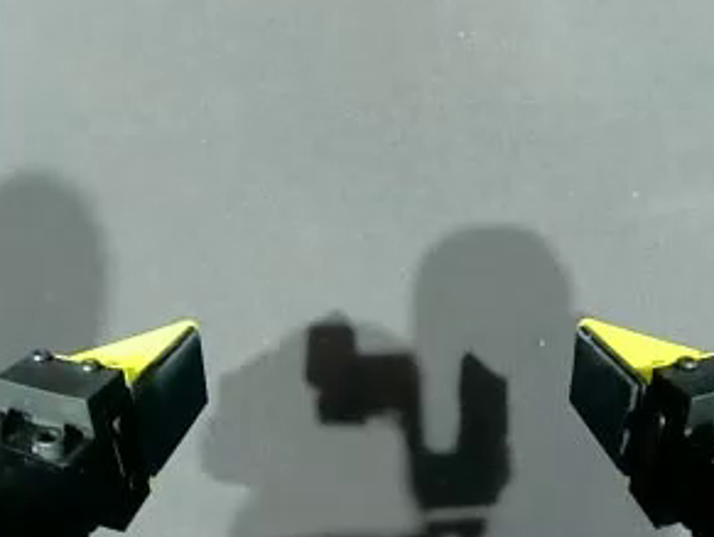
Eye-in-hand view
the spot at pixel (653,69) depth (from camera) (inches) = 9.4
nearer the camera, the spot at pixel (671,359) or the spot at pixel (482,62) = spot at pixel (671,359)
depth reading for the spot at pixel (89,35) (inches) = 10.8
